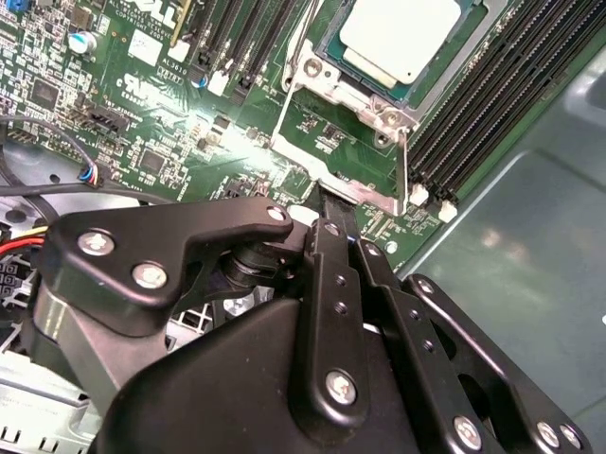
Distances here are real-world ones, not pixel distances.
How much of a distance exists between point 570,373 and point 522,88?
0.13 metres

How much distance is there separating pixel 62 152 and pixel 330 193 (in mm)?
149

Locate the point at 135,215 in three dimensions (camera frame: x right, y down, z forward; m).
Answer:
(-0.037, -0.002, 0.083)

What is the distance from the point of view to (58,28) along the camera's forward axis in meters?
0.17

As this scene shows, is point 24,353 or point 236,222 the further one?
point 24,353

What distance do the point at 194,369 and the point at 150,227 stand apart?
0.04 metres

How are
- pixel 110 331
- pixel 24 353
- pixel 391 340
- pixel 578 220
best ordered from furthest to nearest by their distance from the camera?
pixel 24 353 → pixel 578 220 → pixel 391 340 → pixel 110 331

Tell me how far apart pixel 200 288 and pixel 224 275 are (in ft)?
0.03

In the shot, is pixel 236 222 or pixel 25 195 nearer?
pixel 236 222

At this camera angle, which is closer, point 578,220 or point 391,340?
point 391,340

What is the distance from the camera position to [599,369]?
0.395 feet

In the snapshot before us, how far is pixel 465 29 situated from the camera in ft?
0.56

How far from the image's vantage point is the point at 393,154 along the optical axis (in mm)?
203

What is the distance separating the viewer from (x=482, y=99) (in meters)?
0.18

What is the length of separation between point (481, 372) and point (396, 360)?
1.25 inches

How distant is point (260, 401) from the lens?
0.201ft

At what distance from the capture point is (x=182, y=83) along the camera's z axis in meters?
0.18

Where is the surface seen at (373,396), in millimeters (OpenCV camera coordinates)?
(14, 34, 73)

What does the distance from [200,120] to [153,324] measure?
5.71 inches

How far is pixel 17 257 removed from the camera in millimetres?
212

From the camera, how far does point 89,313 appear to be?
6.7 centimetres

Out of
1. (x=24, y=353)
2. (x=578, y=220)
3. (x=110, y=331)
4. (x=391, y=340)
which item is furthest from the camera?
(x=24, y=353)

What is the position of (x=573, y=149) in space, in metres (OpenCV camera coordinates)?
(0.123, -0.034, 0.167)
